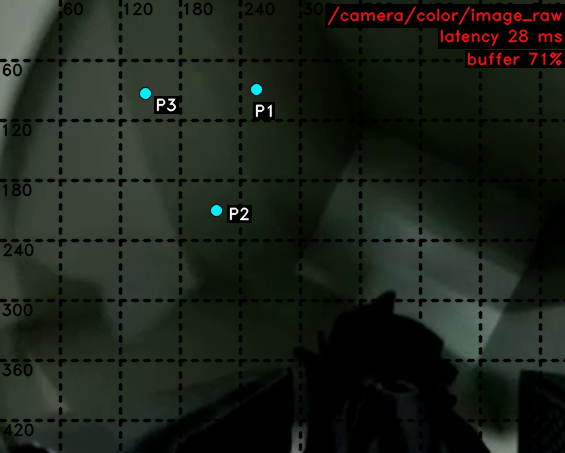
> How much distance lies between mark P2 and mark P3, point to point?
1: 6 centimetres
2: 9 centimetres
2
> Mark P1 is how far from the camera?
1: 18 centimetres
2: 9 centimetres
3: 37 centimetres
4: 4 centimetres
1
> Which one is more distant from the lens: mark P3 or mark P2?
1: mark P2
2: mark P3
1
